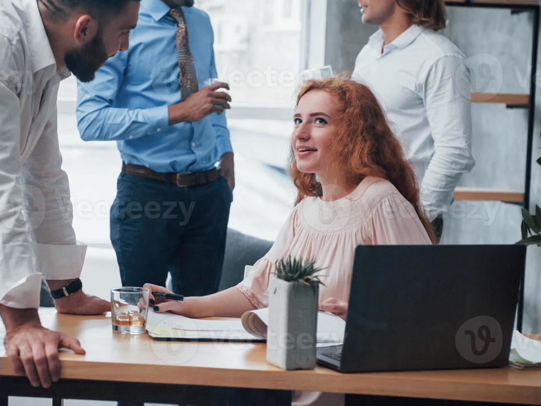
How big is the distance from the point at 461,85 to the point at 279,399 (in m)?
1.54

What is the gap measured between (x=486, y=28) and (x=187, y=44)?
5.46 feet

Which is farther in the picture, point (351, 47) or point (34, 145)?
point (351, 47)

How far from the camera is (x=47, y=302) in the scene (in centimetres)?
288

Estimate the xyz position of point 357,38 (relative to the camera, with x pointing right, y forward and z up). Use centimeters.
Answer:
(44, 392, 83)

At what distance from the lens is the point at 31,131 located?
1490 mm

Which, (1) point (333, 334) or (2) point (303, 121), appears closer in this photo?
(1) point (333, 334)

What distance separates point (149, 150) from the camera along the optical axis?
8.01 ft

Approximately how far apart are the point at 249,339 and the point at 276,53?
9.91 feet

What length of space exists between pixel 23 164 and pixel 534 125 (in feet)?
7.20

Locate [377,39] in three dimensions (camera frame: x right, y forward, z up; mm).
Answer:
(370, 2687, 569)

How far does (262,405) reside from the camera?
1.14 meters

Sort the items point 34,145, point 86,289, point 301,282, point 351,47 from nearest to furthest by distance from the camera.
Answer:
point 301,282
point 34,145
point 86,289
point 351,47

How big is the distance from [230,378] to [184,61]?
5.32 feet

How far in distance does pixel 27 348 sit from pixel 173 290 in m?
1.44

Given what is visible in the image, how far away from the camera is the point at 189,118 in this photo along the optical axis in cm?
238

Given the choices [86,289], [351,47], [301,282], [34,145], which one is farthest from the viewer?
[351,47]

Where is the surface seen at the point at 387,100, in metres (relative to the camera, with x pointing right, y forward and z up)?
(0.38, 2.50, 0.33)

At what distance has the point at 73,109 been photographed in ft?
12.9

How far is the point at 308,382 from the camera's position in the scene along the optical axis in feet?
3.69

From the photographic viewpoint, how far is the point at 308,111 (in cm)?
176

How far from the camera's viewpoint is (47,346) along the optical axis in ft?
3.64
